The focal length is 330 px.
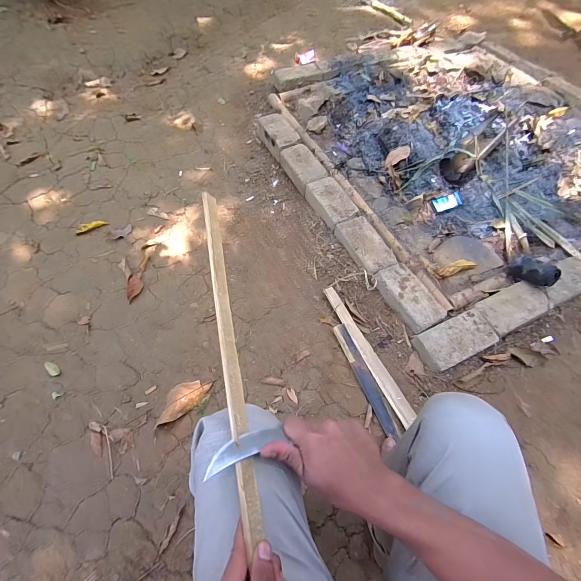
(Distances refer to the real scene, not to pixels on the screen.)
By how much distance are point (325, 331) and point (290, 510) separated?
1.949 ft

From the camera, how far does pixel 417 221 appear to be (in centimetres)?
120.3

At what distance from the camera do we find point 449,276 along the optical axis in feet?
3.275

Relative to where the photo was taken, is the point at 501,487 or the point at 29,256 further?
the point at 29,256

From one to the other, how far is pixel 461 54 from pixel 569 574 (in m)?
2.141

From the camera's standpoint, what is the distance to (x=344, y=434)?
0.365m

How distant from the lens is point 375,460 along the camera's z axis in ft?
1.178

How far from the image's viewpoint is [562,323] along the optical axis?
38.92 inches

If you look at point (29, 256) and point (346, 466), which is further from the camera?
point (29, 256)

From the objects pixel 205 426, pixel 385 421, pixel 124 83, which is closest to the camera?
pixel 205 426

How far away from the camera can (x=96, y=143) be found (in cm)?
141.2

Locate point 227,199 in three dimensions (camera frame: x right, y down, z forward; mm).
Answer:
(-239, -339, 1227)

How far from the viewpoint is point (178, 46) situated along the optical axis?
1941 millimetres

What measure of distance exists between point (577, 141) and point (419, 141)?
716mm

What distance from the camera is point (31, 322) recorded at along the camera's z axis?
951 millimetres

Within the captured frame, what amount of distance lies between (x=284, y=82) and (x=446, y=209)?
0.974 meters

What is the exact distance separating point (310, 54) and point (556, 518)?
211.5cm

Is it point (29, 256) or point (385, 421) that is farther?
point (29, 256)

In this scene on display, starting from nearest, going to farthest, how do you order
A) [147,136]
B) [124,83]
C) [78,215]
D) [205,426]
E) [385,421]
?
[205,426] < [385,421] < [78,215] < [147,136] < [124,83]

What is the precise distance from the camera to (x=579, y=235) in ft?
3.691

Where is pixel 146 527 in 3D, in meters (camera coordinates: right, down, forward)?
(-0.319, 0.526, 0.697)

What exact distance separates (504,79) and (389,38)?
68.0 cm

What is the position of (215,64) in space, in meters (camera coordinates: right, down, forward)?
(-0.408, -1.223, 1.791)
